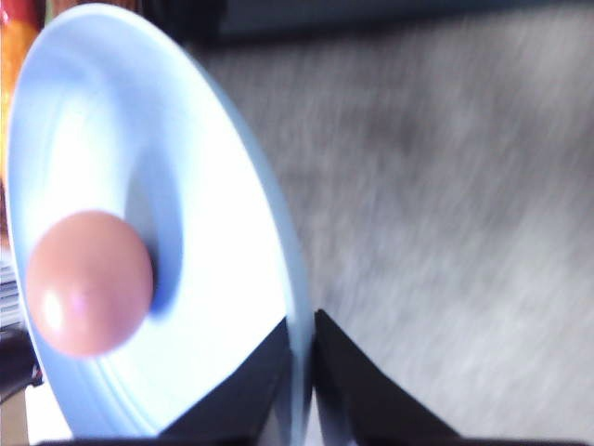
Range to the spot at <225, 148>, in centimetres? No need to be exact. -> 13 cm
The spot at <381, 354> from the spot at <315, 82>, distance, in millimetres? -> 131 mm
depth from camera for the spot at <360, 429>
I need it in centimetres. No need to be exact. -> 7 cm
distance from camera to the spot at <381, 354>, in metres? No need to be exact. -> 0.20 m
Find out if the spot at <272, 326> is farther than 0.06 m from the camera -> yes
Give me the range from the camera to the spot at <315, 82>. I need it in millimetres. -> 197 mm
